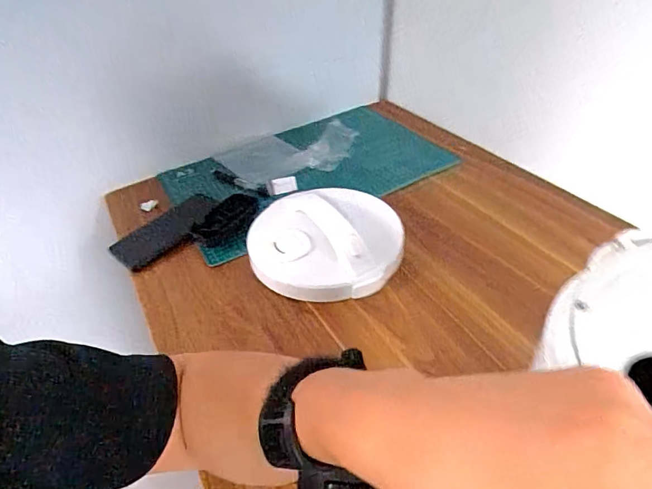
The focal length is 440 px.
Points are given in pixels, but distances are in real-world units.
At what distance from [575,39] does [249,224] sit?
0.839m

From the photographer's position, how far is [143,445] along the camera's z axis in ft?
1.111

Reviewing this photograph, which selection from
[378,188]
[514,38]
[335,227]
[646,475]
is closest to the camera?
[646,475]

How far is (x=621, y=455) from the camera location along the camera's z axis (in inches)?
4.68

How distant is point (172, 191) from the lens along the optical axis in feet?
2.444

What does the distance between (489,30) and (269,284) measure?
0.741m

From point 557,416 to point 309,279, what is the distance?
0.398 m

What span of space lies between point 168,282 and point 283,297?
166 millimetres

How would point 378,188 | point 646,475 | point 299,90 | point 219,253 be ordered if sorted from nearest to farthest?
point 646,475 → point 219,253 → point 378,188 → point 299,90

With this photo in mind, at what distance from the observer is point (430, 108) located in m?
1.138

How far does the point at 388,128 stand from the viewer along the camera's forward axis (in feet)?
2.572

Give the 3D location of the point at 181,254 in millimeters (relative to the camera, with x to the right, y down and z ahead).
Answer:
(-204, 14, 621)

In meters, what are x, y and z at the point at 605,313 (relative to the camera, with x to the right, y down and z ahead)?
(0.155, 0.038, 0.244)

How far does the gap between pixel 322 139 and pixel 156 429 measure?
0.555m

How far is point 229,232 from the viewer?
0.626 metres

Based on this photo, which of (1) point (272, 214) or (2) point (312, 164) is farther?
(2) point (312, 164)

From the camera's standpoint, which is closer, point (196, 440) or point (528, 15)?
point (196, 440)

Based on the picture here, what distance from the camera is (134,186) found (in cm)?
75.8

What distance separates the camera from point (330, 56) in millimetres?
699

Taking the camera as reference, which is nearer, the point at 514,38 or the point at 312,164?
the point at 312,164

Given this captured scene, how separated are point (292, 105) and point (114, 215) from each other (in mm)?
419

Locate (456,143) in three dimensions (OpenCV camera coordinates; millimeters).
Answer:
(231, -178, 782)

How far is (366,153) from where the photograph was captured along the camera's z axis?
30.10 inches
